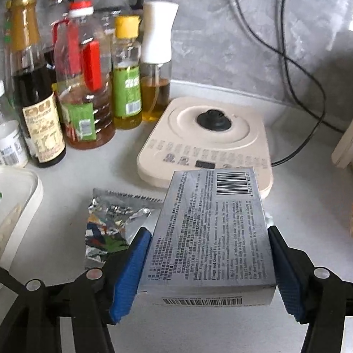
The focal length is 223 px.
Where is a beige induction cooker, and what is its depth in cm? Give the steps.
Pixel: (211, 138)
Opposite edges: (147, 138), (269, 152)
Size in the image = sqrt((269 - 147)**2 + (152 - 138)**2) = 123 px
Physical size ~ 17.4 cm
Depth = focal length * physical size / size in the image = 223 * 17.4 / 123 = 31.5 cm
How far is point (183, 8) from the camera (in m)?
0.309
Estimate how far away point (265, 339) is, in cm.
15.5
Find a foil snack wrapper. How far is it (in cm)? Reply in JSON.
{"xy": [113, 229], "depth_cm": 17.3}
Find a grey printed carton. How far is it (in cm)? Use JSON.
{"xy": [211, 229], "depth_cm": 11.6}
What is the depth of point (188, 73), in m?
0.396
